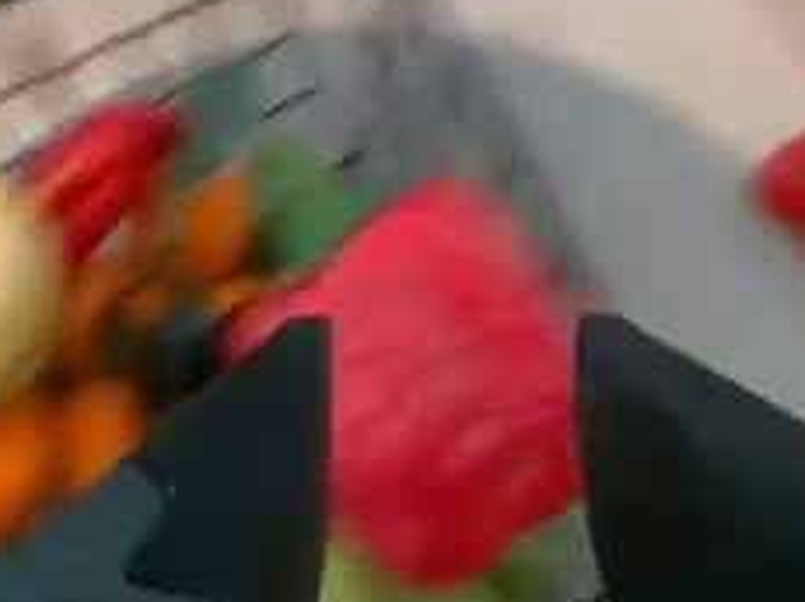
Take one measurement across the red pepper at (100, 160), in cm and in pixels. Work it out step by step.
Actual size ≈ 3.2 cm
Endpoints: (71, 128), (139, 204)
Apparent size = sqrt((139 - 71)^2 + (204 - 128)^2) = 102 px
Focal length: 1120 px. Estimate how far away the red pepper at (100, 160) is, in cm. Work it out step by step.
Distance from the camera = focal length * actual size / apparent size = 1120 * 3.2 / 102 = 35.1 cm
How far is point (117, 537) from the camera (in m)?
0.064
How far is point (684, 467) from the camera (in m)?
0.077
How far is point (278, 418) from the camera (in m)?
0.083
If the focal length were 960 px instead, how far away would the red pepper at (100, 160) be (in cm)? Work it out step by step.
Distance from the camera = focal length * actual size / apparent size = 960 * 3.2 / 102 = 30.1 cm
